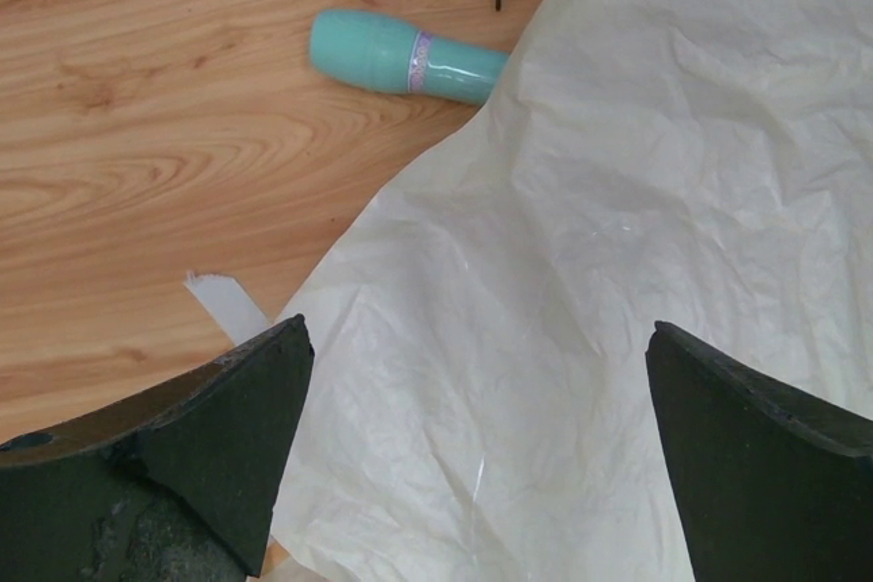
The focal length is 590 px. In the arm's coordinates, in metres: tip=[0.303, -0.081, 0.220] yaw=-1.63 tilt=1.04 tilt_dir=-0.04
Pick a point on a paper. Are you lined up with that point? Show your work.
Paper: at (742, 166)
Going straight down, the gripper lands at: (488, 342)
Gap right in the image ≈ 0.154 m
Gap up in the image ≈ 0.109 m
Image right, in the arm's axes = (cos(yaw), sin(yaw)) = (cos(-1.63), sin(-1.63)) = (-0.059, -0.998)
Image up, in the arm's axes = (-sin(yaw), cos(yaw)) = (0.998, -0.059)
Move = gap right × image right + gap up × image up = 0.154 × (-0.059, -0.998) + 0.109 × (0.998, -0.059) = (0.100, -0.160) m
New position = tip + move = (0.303, -0.081) + (0.100, -0.160) = (0.403, -0.241) m
Length of the move = √(0.100² + (-0.160)²) = 0.189 m
Lined up (within 0.02 m)? 0.189 ≥ 0.02, so no
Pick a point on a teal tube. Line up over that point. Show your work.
Teal tube: at (368, 49)
Going straight down, the gripper lands at: (488, 342)
Gap right in the image ≈ -0.072 m
Gap up in the image ≈ 0.166 m
Image right, in the arm's axes = (cos(yaw), sin(yaw)) = (cos(-1.63), sin(-1.63)) = (-0.059, -0.998)
Image up, in the arm's axes = (-sin(yaw), cos(yaw)) = (0.998, -0.059)
Move = gap right × image right + gap up × image up = -0.072 × (-0.059, -0.998) + 0.166 × (0.998, -0.059) = (0.170, 0.062) m
New position = tip + move = (0.303, -0.081) + (0.170, 0.062) = (0.473, -0.019) m
Length of the move = √(0.170² + 0.062²) = 0.181 m
Lined up before moving (within 0.02 m)? 0.181 ≥ 0.02, so no
